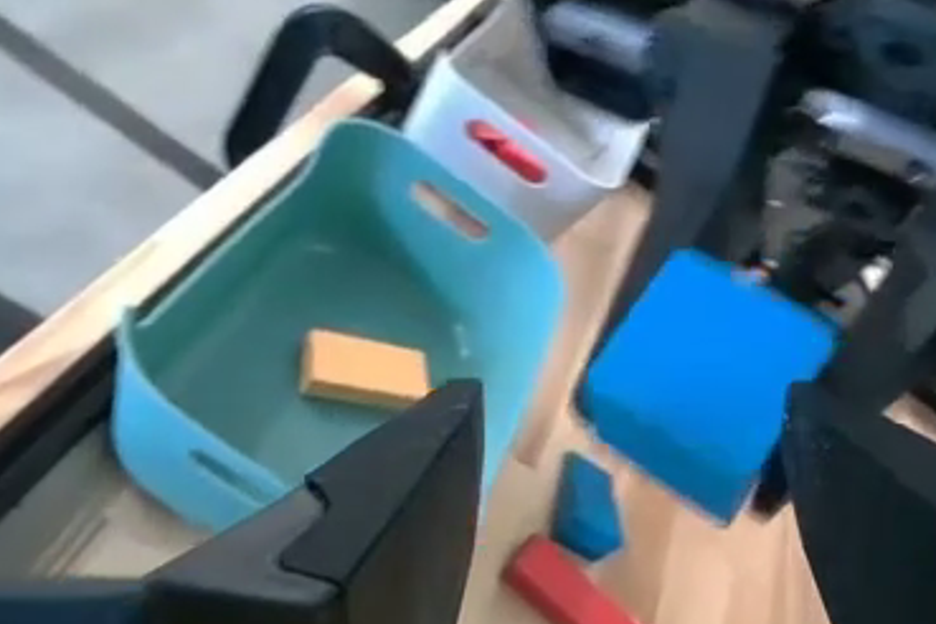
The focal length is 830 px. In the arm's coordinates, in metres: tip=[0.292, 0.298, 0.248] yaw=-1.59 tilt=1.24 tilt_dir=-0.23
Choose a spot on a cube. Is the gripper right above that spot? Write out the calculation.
Cube: at (701, 379)
Where the gripper would land: below the image
Gap right in the image ≈ 0.021 m
Gap up in the image ≈ 0.025 m
Image right, in the arm's axes = (cos(yaw), sin(yaw)) = (cos(-1.59), sin(-1.59)) = (-0.019, -1.000)
Image up, in the arm's axes = (-sin(yaw), cos(yaw)) = (1.000, -0.019)
Move = gap right × image right + gap up × image up = 0.021 × (-0.019, -1.000) + 0.025 × (1.000, -0.019) = (0.025, -0.021) m
Target = tip + move = (0.292, 0.298) + (0.025, -0.021) = (0.317, 0.277) m
Length of the move = √(0.025² + (-0.021)²) = 0.033 m
Lined up (within 0.02 m)? 0.033 ≥ 0.02, so no
